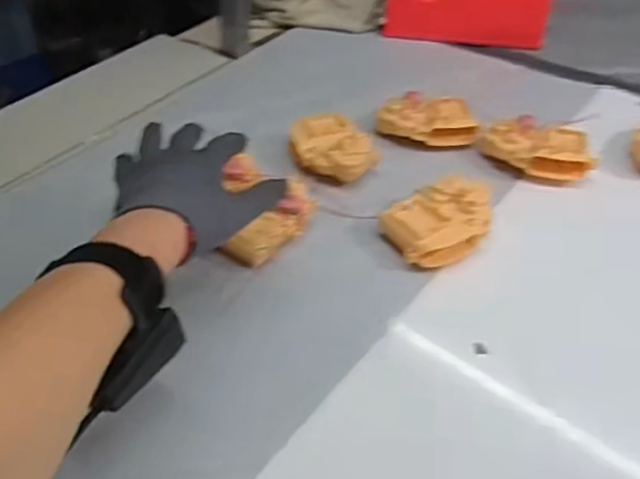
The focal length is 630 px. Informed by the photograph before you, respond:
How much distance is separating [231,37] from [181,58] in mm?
73

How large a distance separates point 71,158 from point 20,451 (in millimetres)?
461

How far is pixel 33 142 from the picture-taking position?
0.664 metres

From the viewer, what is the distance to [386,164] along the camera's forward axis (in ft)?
2.114

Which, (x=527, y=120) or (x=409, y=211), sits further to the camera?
(x=527, y=120)

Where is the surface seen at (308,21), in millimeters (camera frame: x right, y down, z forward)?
(-17, -324, 911)

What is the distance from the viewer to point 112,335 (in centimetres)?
30.8

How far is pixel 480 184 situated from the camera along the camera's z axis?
1.861 feet

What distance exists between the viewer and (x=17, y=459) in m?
0.236

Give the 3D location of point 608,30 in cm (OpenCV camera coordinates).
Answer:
(42.4, -31.2, 96.5)

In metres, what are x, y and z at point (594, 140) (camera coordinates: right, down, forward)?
(0.284, -0.106, 0.689)

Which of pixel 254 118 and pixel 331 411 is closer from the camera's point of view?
pixel 331 411

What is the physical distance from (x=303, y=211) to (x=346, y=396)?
0.558 feet

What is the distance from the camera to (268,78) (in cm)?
78.0

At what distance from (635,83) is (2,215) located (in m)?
0.716

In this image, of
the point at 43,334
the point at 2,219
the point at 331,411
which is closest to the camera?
the point at 43,334

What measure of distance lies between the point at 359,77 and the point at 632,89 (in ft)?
1.024

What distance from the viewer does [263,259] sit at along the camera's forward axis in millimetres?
517

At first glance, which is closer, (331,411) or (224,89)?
(331,411)

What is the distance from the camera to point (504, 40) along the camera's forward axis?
2.756 ft

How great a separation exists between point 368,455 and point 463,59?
570mm

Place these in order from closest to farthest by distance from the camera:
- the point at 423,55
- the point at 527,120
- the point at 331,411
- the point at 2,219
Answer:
the point at 331,411 < the point at 2,219 < the point at 527,120 < the point at 423,55

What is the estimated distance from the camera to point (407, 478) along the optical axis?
0.415 m
